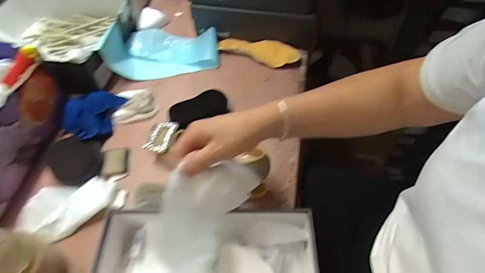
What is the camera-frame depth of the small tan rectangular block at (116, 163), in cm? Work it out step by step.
Opposite edges: (117, 148), (117, 179)
Physical span across the line of sight ≈ 6.1 cm
Span in pixels = 179 - 148 = 31 px
Focal length ≈ 310 px
Distance from the camera = focal length · physical span / span in pixels = 310 · 6.1 / 31 = 61.0 cm
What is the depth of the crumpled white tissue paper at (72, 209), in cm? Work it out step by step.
Opposite edges: (14, 227), (117, 182)
Physical span across the line of sight ≈ 19.2 cm
Span in pixels = √((117 - 14)² + (227 - 182)²) = 112 px
Distance from the camera = focal length · physical span / span in pixels = 310 · 19.2 / 112 = 53.1 cm
